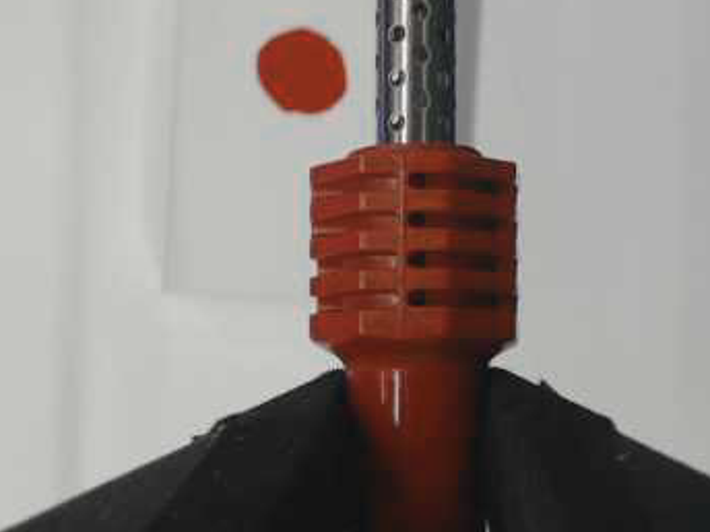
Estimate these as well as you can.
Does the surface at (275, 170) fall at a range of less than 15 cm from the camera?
no
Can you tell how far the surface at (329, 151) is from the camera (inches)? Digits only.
12.3
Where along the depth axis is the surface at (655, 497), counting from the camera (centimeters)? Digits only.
9.7
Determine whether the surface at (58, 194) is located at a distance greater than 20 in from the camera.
no
